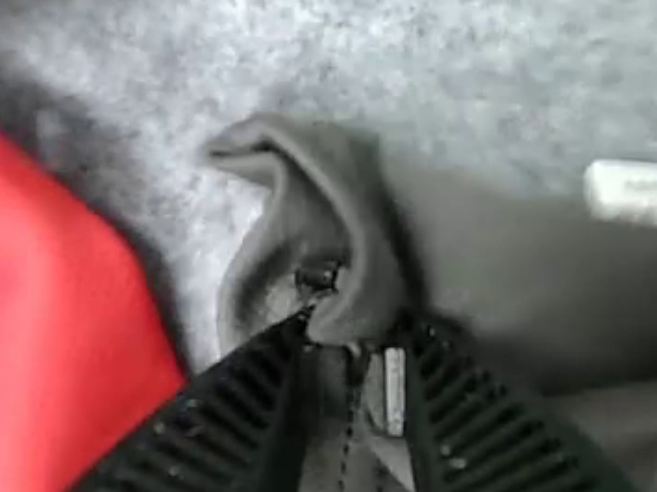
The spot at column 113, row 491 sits 3.6 inches from the camera.
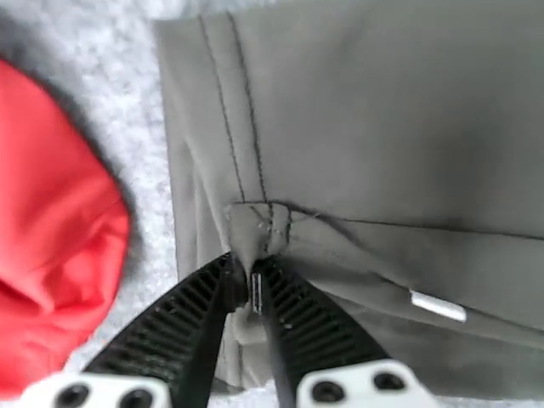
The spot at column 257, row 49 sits 4.2 inches from the camera.
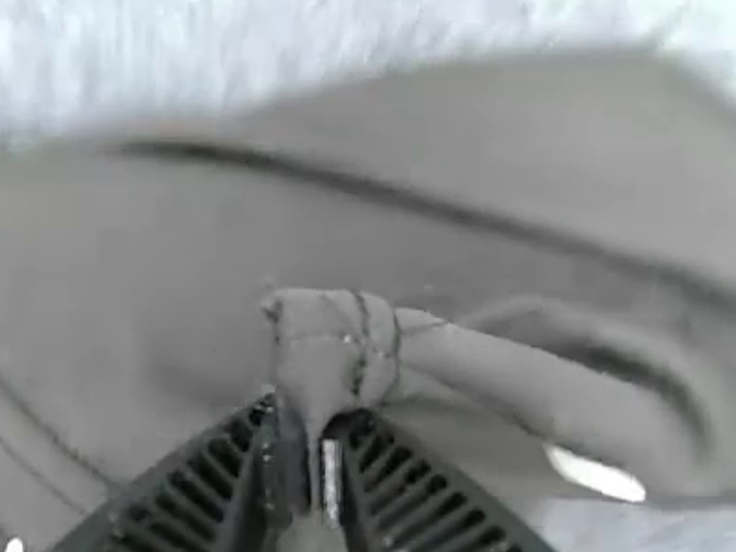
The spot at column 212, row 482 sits 4.3 inches from the camera.
